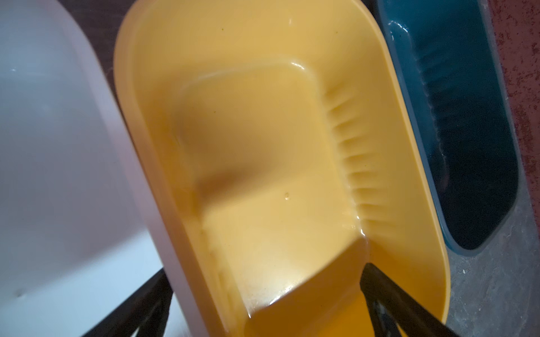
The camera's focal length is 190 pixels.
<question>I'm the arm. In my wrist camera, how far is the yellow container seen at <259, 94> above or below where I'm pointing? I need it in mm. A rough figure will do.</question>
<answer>67 up</answer>
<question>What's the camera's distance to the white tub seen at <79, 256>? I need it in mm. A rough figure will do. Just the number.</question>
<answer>110</answer>
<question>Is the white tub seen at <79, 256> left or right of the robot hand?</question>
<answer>left</answer>
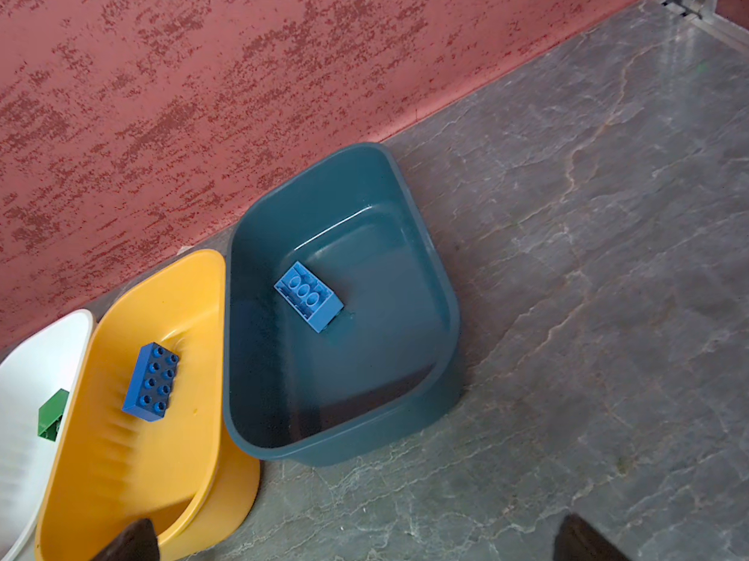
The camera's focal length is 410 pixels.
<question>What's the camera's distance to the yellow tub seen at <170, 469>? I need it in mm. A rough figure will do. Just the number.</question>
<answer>348</answer>
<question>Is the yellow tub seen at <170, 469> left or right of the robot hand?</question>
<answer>left</answer>
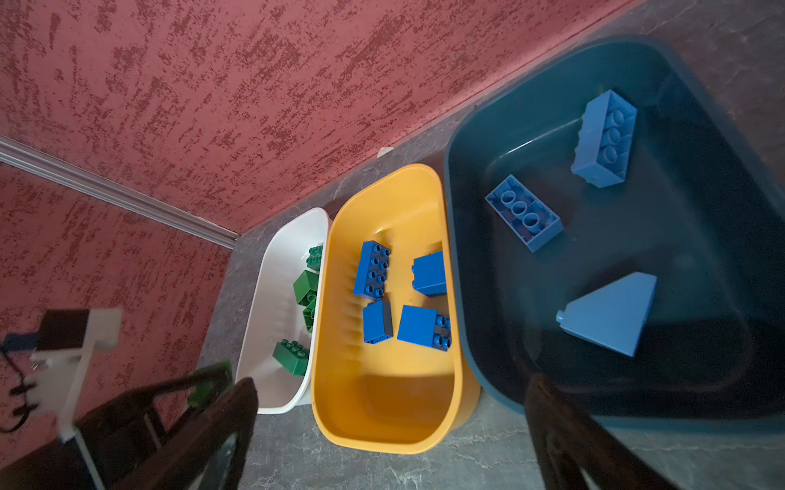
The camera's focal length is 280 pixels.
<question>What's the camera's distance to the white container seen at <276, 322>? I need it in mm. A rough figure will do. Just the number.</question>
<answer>428</answer>
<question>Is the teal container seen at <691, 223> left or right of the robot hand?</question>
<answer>right</answer>
